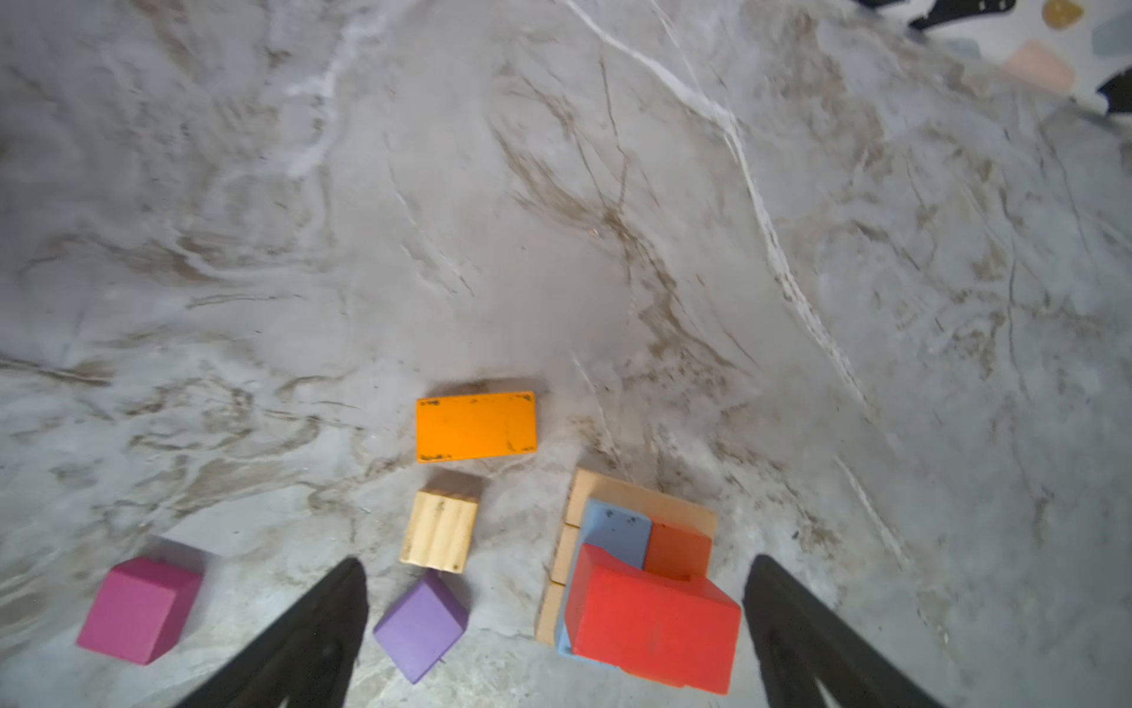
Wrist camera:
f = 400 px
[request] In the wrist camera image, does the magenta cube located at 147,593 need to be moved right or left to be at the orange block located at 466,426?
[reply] Right
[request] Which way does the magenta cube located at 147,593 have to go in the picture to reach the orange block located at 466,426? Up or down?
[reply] Up
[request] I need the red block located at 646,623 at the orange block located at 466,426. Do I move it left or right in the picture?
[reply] Left
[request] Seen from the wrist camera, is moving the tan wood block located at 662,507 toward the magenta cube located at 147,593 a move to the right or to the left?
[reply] Left
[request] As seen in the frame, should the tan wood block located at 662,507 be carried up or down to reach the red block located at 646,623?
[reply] Down
